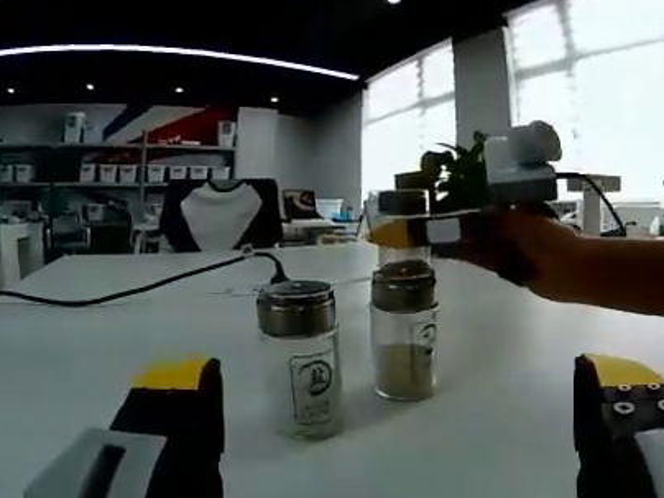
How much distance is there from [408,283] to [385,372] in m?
0.06

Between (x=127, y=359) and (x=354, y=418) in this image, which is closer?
(x=354, y=418)

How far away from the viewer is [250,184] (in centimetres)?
125.6

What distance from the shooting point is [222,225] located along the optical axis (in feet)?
3.93

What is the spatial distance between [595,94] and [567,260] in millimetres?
2460

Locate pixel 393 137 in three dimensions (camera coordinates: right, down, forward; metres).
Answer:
(0.698, -1.300, 3.828)

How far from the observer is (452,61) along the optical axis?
2.85m

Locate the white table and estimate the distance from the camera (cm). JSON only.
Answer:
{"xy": [490, 475], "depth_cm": 12.9}

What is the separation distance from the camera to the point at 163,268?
741mm

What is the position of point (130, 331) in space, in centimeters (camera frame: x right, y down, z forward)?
(-23.2, 9.7, 33.8)

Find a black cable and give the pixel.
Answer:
[129, 293]

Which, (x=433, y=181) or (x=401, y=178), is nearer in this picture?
(x=433, y=181)

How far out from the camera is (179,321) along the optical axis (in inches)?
15.28

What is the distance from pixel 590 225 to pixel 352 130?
158.14 inches

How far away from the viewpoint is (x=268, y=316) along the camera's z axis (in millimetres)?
173

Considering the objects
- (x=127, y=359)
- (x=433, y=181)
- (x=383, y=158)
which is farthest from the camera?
(x=383, y=158)

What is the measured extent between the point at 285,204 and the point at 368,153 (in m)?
1.49

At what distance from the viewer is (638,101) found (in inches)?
56.19

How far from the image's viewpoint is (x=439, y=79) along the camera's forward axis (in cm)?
311.6
